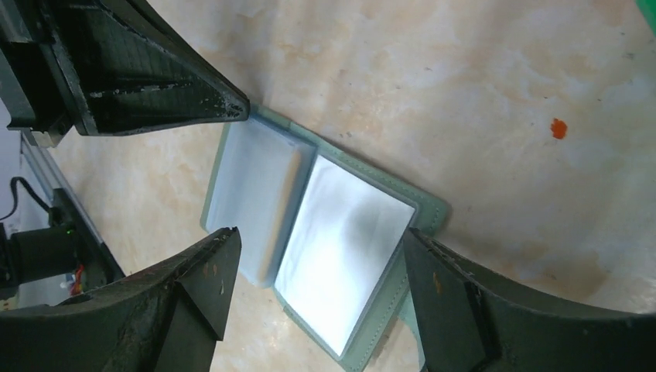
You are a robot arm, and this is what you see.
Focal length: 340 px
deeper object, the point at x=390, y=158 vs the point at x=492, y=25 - The point at x=390, y=158.
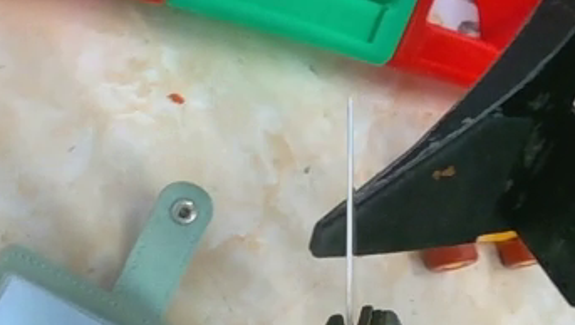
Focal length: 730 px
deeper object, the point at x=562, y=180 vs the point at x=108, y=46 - The point at x=108, y=46.
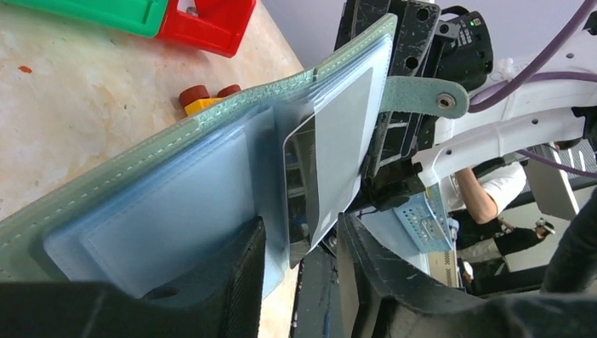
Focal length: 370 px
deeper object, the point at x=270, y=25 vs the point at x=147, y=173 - The point at x=270, y=25.
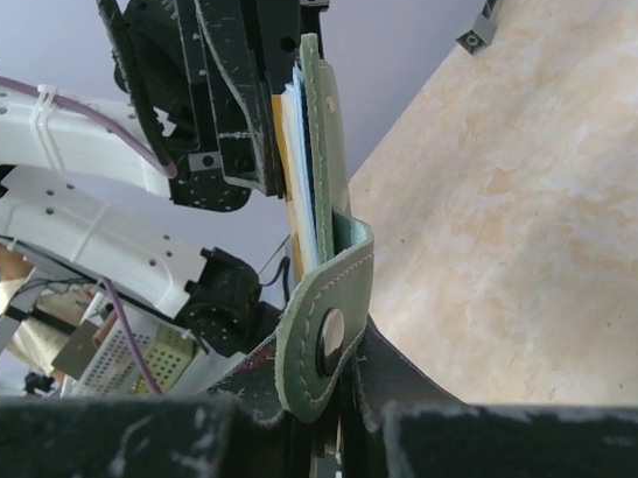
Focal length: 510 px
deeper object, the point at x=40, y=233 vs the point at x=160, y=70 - The point at x=40, y=233.
